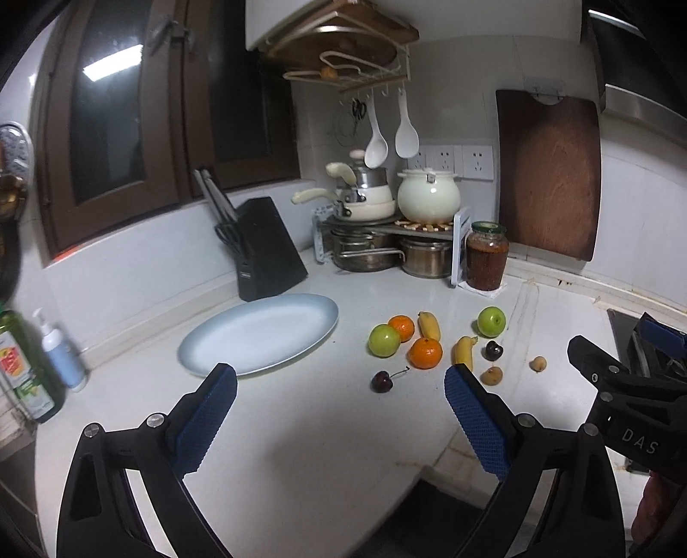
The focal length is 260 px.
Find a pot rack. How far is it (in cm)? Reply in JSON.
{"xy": [386, 231], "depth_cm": 59.9}
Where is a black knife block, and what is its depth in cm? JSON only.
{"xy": [269, 249], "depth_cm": 56.4}
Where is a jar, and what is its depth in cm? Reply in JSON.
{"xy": [486, 255], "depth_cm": 49.5}
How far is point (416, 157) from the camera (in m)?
0.656
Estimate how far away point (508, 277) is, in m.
0.592
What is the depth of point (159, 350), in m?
0.440
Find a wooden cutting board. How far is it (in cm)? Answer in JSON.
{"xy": [548, 171], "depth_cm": 41.4}
